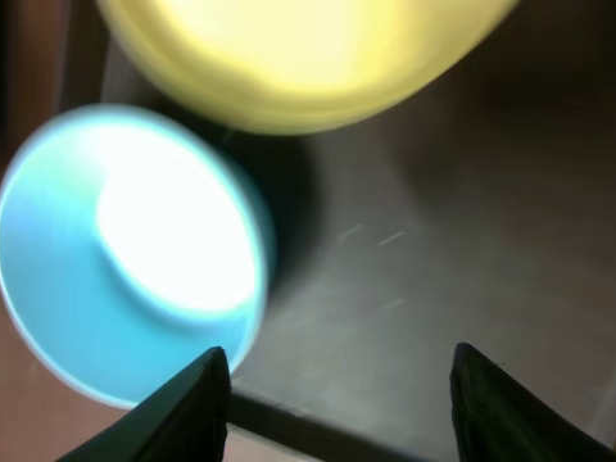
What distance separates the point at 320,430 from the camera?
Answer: ~21.3 centimetres.
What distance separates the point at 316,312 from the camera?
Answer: ~20.3 centimetres.
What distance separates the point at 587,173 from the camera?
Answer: ~16.4 centimetres.
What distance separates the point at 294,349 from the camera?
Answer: ~20.9 centimetres.
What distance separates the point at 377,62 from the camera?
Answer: ~17.3 centimetres.
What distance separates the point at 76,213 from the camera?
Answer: ~20.0 centimetres.
